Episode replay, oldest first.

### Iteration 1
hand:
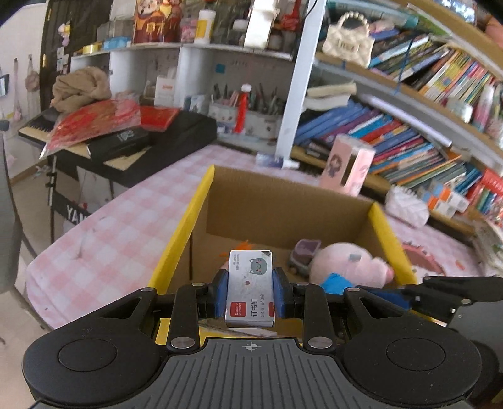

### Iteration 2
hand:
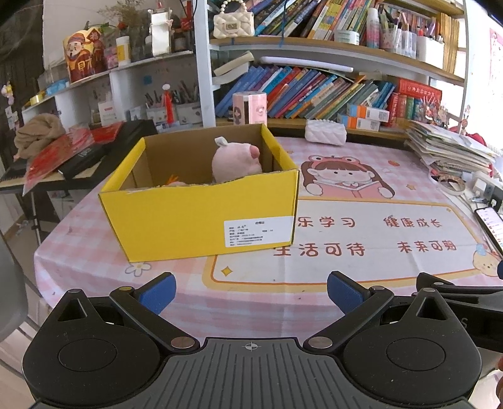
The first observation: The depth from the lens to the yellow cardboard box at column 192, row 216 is 21.8 cm.
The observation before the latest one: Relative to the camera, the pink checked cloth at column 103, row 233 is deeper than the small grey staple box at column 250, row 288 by 19.1 cm.
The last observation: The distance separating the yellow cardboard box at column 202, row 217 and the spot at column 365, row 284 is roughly 22.2 cm.
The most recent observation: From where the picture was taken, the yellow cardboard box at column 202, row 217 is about 27.5 cm away.
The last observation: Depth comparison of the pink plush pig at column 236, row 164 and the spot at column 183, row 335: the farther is the pink plush pig at column 236, row 164.
